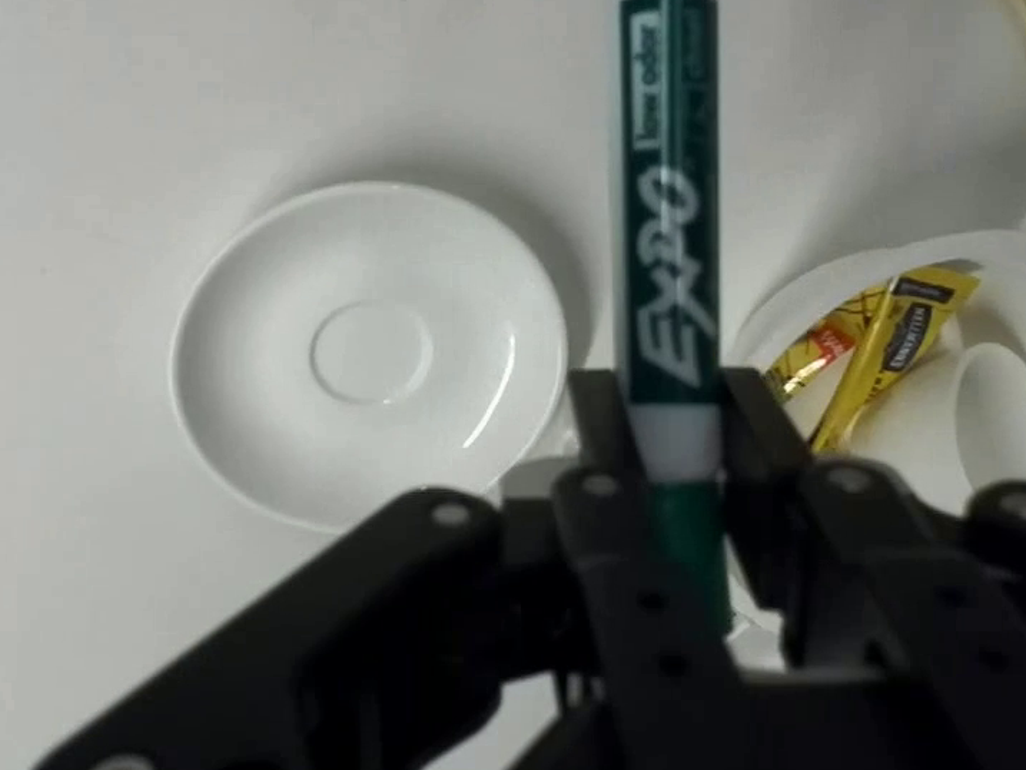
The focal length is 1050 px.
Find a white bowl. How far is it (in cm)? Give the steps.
Position in the image: (369, 329)
Edge pixels: (173, 403), (555, 297)
Apparent size = sqrt((555 - 173)^2 + (403 - 297)^2) = 396 px
Real size ≈ 11.6 cm
Depth = focal length * real size / apparent size = 1050 * 11.6 / 396 = 30.8 cm
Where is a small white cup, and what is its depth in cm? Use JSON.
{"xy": [955, 425], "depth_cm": 34.4}
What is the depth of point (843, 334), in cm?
35.4
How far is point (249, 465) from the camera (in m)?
0.321
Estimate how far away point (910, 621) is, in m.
0.094
